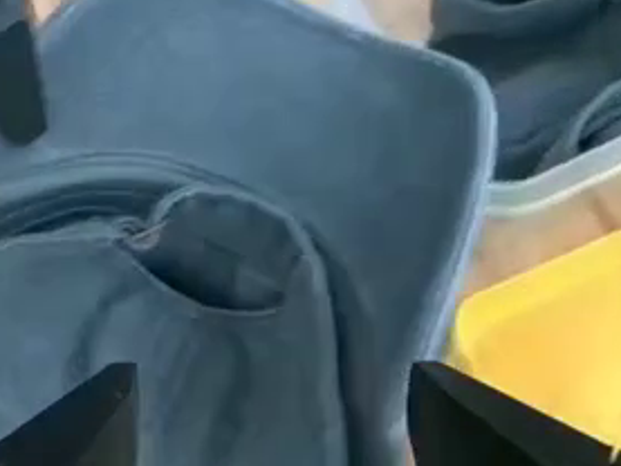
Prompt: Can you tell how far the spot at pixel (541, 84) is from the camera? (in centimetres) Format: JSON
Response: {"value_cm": 42.7}

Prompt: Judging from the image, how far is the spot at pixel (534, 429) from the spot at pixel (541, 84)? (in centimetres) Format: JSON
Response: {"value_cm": 37.3}

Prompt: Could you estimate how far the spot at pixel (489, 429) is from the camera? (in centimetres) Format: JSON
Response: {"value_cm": 8.3}

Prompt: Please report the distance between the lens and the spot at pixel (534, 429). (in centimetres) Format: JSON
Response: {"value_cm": 8.3}

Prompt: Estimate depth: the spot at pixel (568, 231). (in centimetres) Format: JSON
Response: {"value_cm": 43.7}

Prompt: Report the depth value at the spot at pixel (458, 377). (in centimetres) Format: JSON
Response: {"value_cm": 10.1}

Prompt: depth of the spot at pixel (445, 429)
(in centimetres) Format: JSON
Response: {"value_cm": 9.4}

